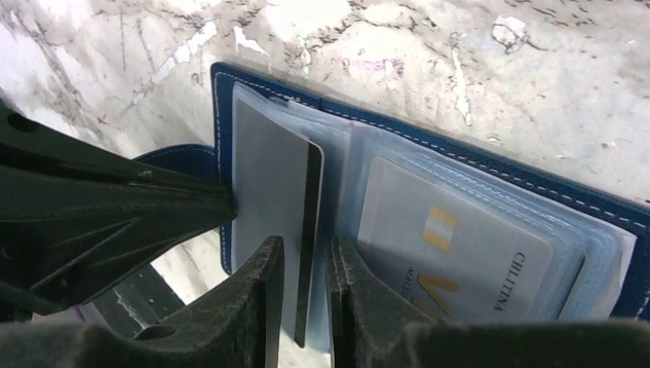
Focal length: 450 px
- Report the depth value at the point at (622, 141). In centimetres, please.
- 9.6 centimetres
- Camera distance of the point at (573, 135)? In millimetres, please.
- 102 millimetres
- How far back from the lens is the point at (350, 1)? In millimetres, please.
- 132 millimetres
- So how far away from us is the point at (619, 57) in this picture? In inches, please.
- 3.6 inches
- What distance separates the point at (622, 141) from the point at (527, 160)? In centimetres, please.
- 2.1 centimetres
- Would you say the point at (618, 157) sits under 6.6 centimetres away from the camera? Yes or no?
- no
